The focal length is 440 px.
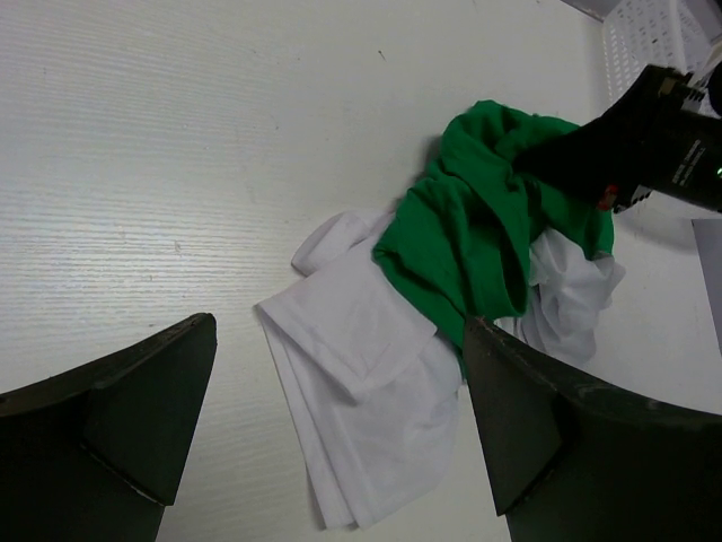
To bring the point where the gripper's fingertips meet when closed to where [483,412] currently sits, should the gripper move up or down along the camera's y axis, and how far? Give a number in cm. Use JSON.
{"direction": "down", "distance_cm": 2.2}

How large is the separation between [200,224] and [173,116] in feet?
0.25

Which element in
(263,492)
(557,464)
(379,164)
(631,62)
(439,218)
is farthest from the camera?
(631,62)

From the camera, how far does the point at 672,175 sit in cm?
30.4

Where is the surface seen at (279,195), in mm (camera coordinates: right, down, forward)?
(-54, -58, 327)

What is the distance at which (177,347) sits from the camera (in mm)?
120

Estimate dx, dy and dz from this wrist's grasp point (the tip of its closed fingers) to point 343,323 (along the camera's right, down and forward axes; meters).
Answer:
(-0.001, 0.017, 0.162)

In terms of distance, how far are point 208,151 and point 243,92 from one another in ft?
0.19

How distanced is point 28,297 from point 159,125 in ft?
0.43

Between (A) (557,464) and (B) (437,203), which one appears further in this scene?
(B) (437,203)

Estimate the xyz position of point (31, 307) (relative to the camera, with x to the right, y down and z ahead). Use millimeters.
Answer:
(-175, 18, 238)

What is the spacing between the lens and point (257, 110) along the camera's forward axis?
1.079 ft

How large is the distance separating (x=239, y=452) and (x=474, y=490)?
211 mm

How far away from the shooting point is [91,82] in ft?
0.90

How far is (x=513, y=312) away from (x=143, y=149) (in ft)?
0.90

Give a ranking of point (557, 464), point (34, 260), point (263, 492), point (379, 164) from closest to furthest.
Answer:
point (557, 464), point (34, 260), point (263, 492), point (379, 164)

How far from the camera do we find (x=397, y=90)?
405mm

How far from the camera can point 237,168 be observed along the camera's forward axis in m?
0.31

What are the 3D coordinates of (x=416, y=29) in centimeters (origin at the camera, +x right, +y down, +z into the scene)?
(6.3, -24.1, 43.3)

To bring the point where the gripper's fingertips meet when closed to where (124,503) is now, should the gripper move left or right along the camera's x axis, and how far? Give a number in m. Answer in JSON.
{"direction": "left", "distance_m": 0.043}

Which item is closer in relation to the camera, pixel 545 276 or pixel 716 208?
pixel 716 208

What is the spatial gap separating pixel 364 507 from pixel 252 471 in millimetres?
89

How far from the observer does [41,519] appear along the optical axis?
7.2 cm

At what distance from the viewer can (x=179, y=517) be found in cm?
25.8

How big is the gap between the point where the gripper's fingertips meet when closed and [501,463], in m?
0.07

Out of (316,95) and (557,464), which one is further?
(316,95)

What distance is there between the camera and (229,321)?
11.52 inches
